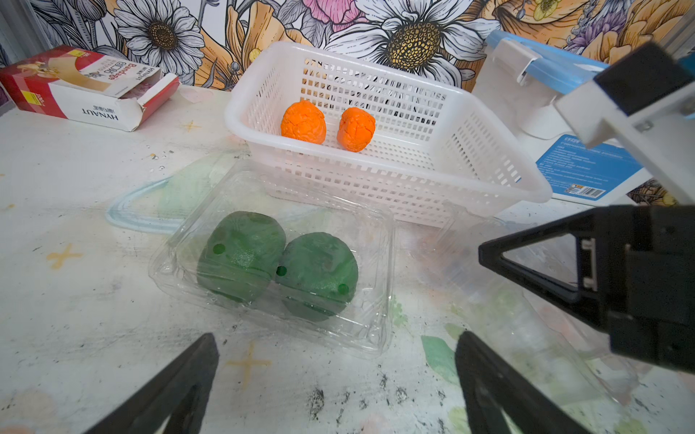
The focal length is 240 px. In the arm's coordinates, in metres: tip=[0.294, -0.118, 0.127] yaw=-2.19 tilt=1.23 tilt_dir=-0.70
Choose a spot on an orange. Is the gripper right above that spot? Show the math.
Orange: at (302, 125)
Going straight down, the gripper lands at: (305, 398)
Error right in the image ≈ -0.034 m
Error up in the image ≈ 0.283 m
Image right, in the arm's axes = (cos(yaw), sin(yaw)) = (cos(-2.19), sin(-2.19)) = (-0.580, -0.814)
Image up, in the arm's axes = (-sin(yaw), cos(yaw)) = (0.814, -0.580)
Move = error right × image right + error up × image up = -0.034 × (-0.580, -0.814) + 0.283 × (0.814, -0.580) = (0.250, -0.136) m
Target = tip + move = (0.294, -0.118) + (0.250, -0.136) = (0.544, -0.254) m
Distance to move = √(0.250² + (-0.136)²) = 0.285 m
Lined up (within 0.02 m)? 0.285 ≥ 0.02, so no
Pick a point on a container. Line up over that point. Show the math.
Container: at (351, 324)
Going straight down, the gripper lands at: (305, 398)
Error right in the image ≈ 0.036 m
Error up in the image ≈ 0.053 m
Image right, in the arm's axes = (cos(yaw), sin(yaw)) = (cos(-2.19), sin(-2.19)) = (-0.580, -0.814)
Image up, in the arm's axes = (-sin(yaw), cos(yaw)) = (0.814, -0.580)
Move = error right × image right + error up × image up = 0.036 × (-0.580, -0.814) + 0.053 × (0.814, -0.580) = (0.022, -0.060) m
Target = tip + move = (0.294, -0.118) + (0.022, -0.060) = (0.316, -0.178) m
Distance to move = √(0.022² + (-0.060)²) = 0.064 m
Lined up before moving (within 0.02 m)? 0.064 ≥ 0.02, so no
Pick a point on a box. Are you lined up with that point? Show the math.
Box: at (71, 83)
Going straight down, the gripper lands at: (305, 398)
Error right in the image ≈ -0.324 m
Error up in the image ≈ 0.289 m
Image right, in the arm's axes = (cos(yaw), sin(yaw)) = (cos(-2.19), sin(-2.19)) = (-0.580, -0.814)
Image up, in the arm's axes = (-sin(yaw), cos(yaw)) = (0.814, -0.580)
Move = error right × image right + error up × image up = -0.324 × (-0.580, -0.814) + 0.289 × (0.814, -0.580) = (0.423, 0.096) m
Target = tip + move = (0.294, -0.118) + (0.423, 0.096) = (0.717, -0.022) m
Distance to move = √(0.423² + 0.096²) = 0.434 m
Lined up (within 0.02 m)? 0.434 ≥ 0.02, so no
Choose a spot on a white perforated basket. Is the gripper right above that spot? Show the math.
White perforated basket: at (442, 151)
Going straight down, the gripper lands at: (305, 398)
Error right in the image ≈ 0.215 m
Error up in the image ≈ 0.343 m
Image right, in the arm's axes = (cos(yaw), sin(yaw)) = (cos(-2.19), sin(-2.19)) = (-0.580, -0.814)
Image up, in the arm's axes = (-sin(yaw), cos(yaw)) = (0.814, -0.580)
Move = error right × image right + error up × image up = 0.215 × (-0.580, -0.814) + 0.343 × (0.814, -0.580) = (0.155, -0.374) m
Target = tip + move = (0.294, -0.118) + (0.155, -0.374) = (0.449, -0.492) m
Distance to move = √(0.155² + (-0.374)²) = 0.405 m
Lined up (within 0.02 m)? 0.405 ≥ 0.02, so no
